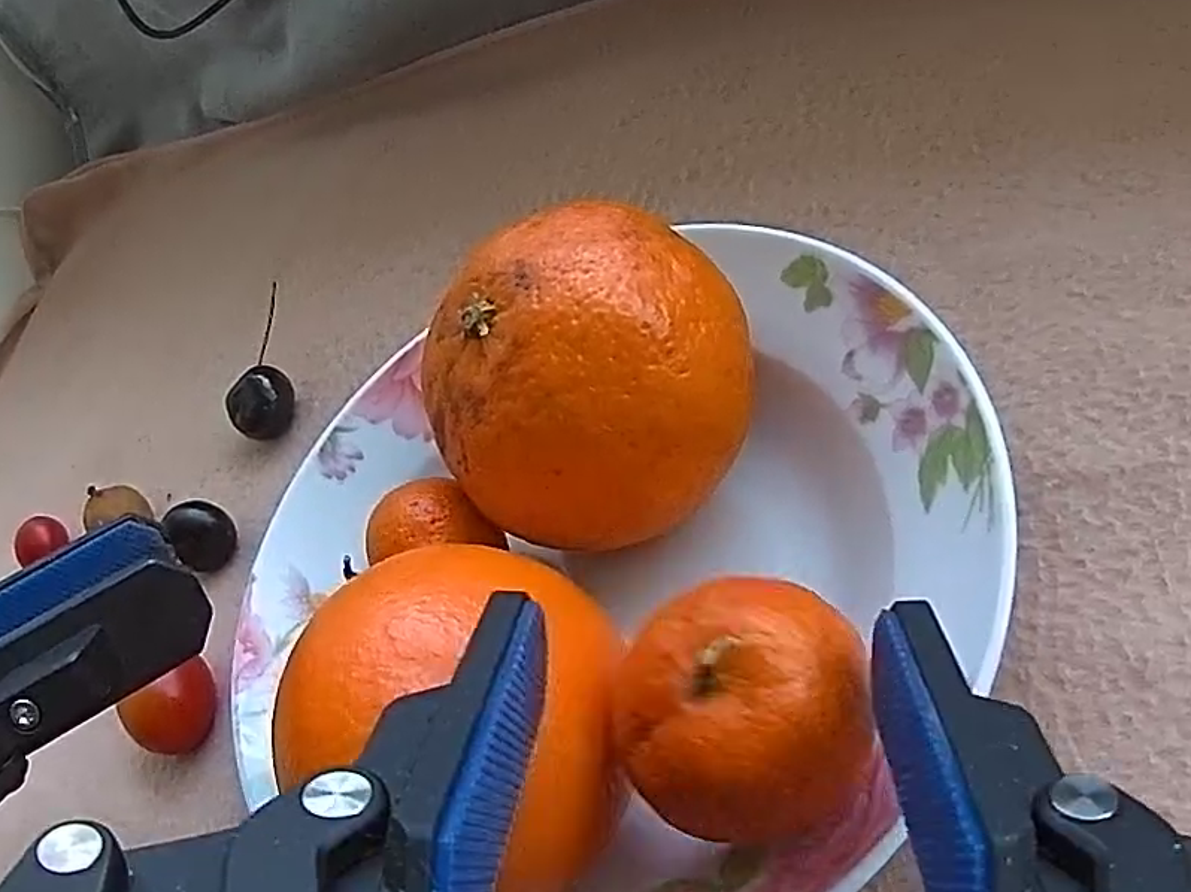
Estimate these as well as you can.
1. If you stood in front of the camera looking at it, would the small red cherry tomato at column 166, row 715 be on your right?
Yes.
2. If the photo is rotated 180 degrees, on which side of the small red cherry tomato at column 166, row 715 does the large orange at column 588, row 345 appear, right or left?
Left.
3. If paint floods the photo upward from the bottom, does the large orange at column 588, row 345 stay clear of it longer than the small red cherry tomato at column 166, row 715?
Yes.
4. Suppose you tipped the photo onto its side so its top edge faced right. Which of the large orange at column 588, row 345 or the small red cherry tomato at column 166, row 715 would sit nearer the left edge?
The small red cherry tomato.
